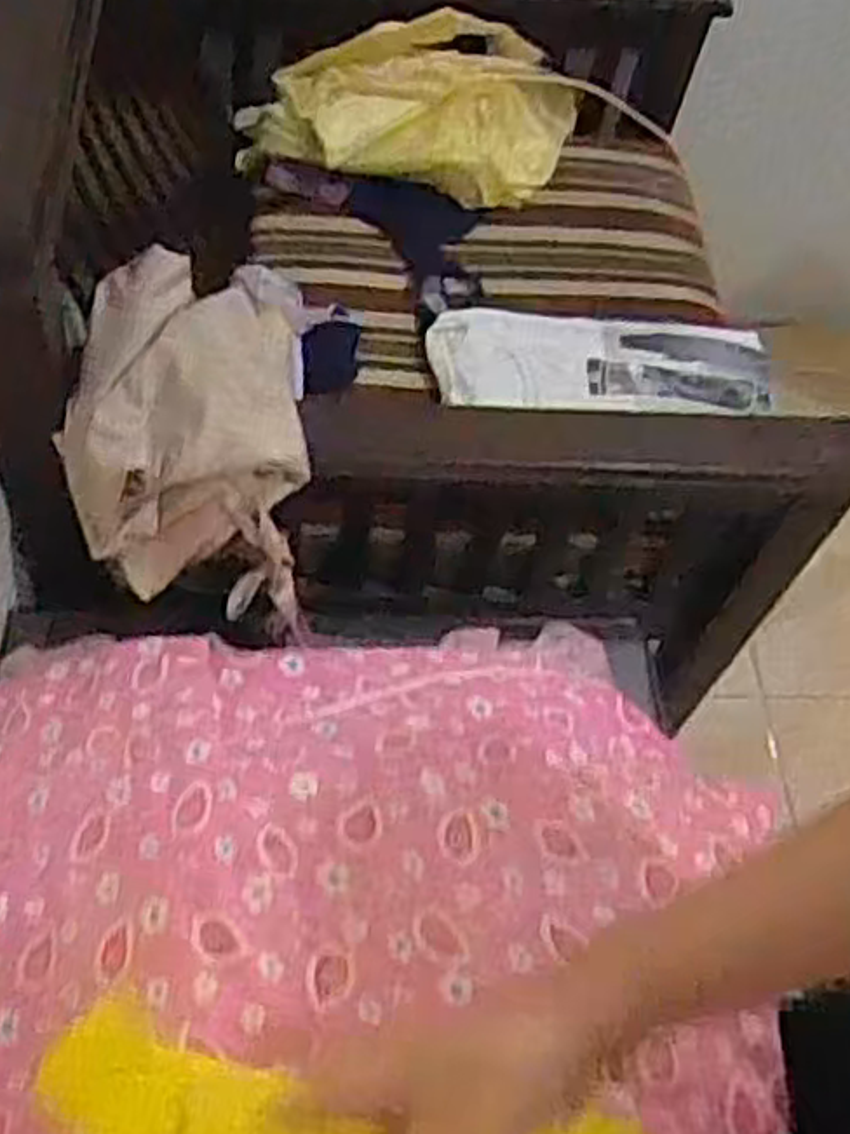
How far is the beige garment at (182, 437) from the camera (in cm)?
83.5
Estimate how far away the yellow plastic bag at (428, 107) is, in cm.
121.8
